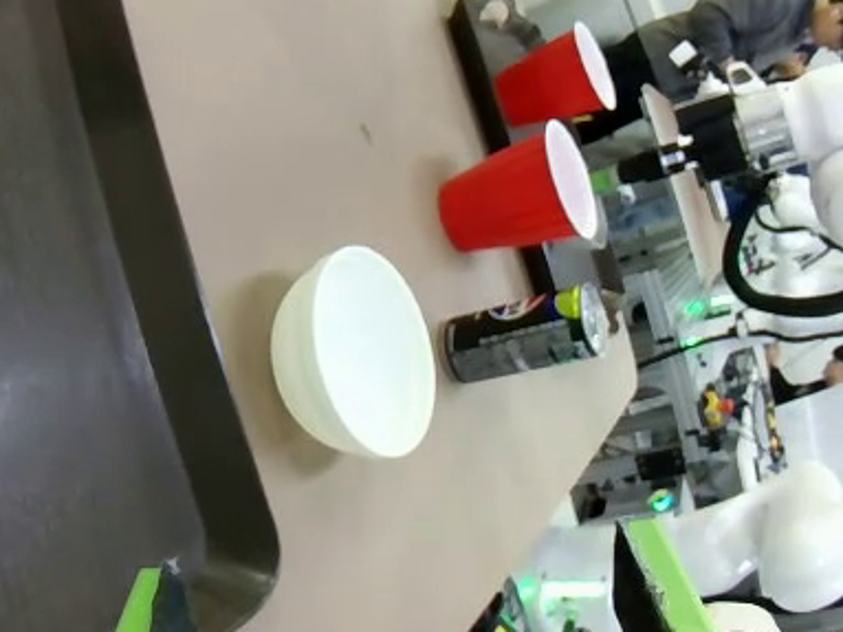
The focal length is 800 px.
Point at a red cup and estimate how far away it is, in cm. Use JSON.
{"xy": [524, 197], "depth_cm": 56.0}
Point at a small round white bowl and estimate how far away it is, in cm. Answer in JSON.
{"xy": [353, 351], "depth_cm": 42.4}
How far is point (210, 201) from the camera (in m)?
0.41
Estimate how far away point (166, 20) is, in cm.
41.6
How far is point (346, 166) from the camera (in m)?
0.54
